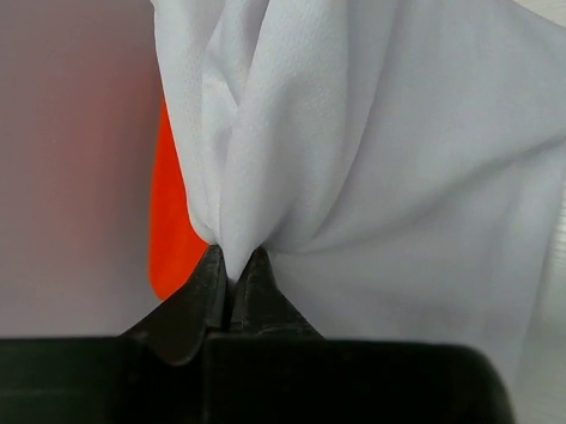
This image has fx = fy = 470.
lens-to-pixel x=243, y=226 distance	12.4 cm
pixel x=119, y=270 distance from viewpoint	40.9 cm
pixel x=60, y=257 depth	36.1 cm
